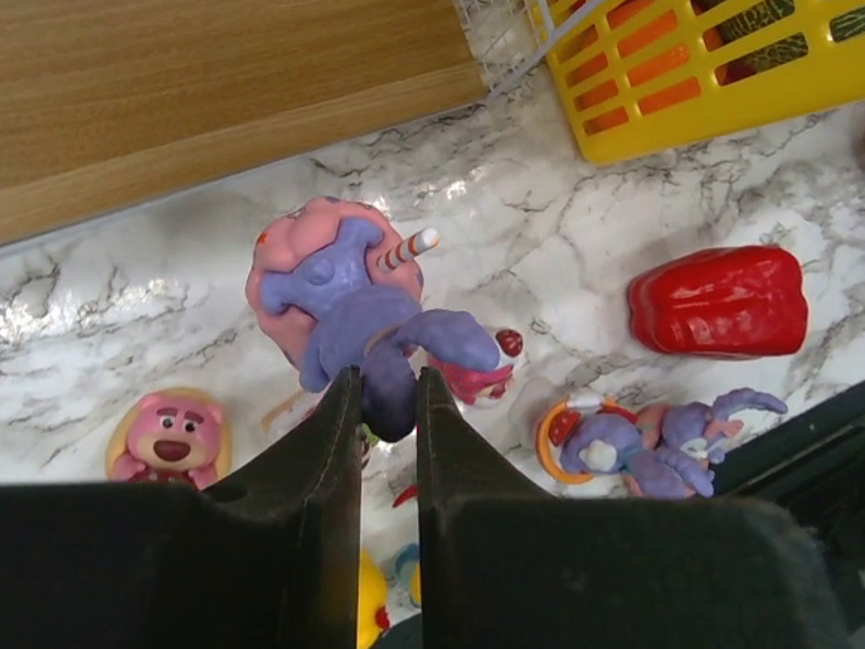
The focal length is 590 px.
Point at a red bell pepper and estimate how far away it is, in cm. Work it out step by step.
Position in the image: (716, 302)
Edges: (713, 250), (722, 356)
Size in pixels = √((722 - 713)² + (356 - 250)²) = 106 px
Physical size ≈ 6.0 cm
Depth = focal length × physical size / size in pixels = 590 × 6.0 / 106 = 33.4 cm
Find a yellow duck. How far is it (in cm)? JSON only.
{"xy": [374, 618], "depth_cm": 25.1}
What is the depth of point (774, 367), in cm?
40.4
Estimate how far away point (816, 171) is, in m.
0.425
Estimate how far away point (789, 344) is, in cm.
31.8
